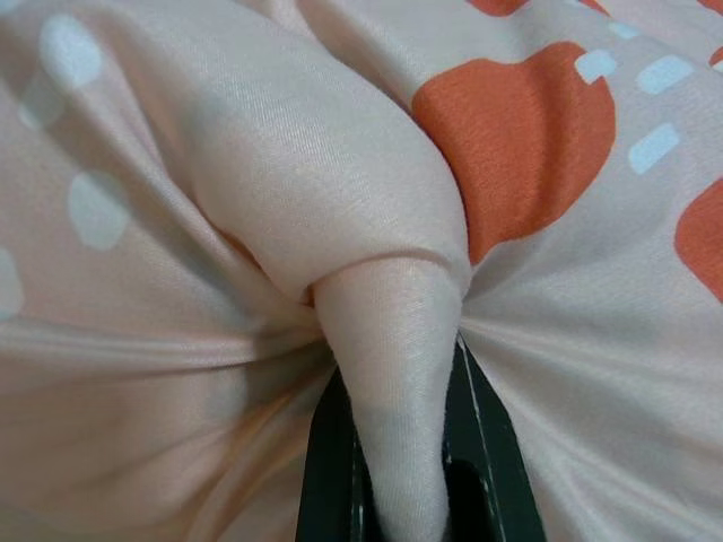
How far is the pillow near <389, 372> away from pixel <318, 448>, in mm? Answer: Roughly 18 mm.
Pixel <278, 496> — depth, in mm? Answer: The camera is 88 mm from pixel <278, 496>.
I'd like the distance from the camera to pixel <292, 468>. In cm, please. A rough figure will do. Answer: 9 cm, roughly.
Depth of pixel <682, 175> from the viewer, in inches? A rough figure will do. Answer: It's about 4 in away.
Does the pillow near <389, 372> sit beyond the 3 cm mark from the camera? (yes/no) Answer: Yes
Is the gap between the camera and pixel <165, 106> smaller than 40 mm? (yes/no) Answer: No
